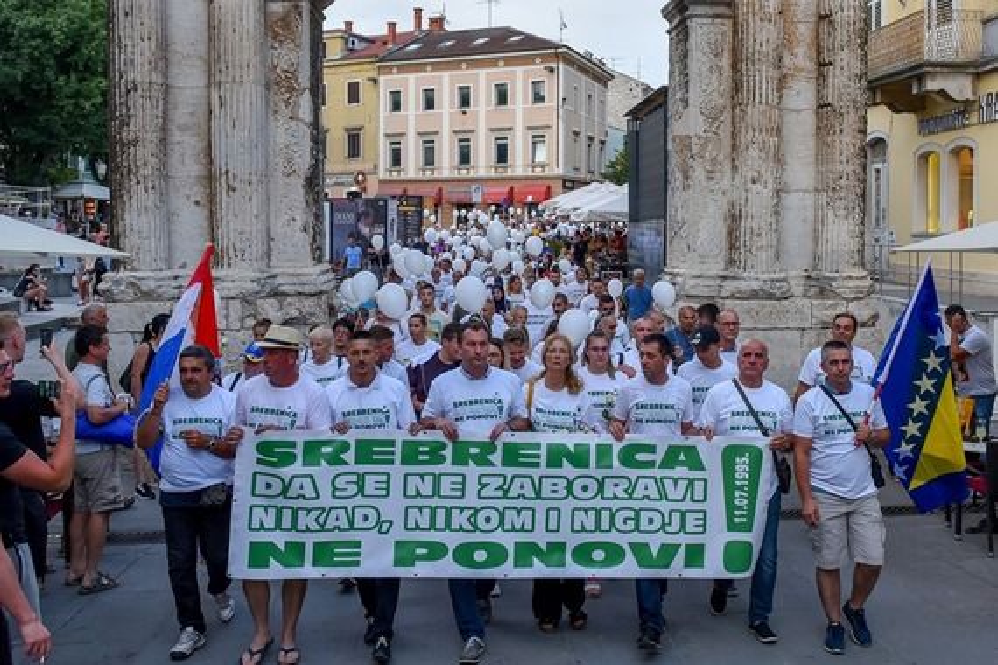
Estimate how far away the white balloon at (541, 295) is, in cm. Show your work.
Edges: (542, 278), (542, 309)
Real size ≈ 35.2 cm
Size in pixels = 309 - 278 = 31 px
Focal length ≈ 1180 px
Distance from the camera = focal length × real size / size in pixels = 1180 × 35.2 / 31 = 1339.9 cm
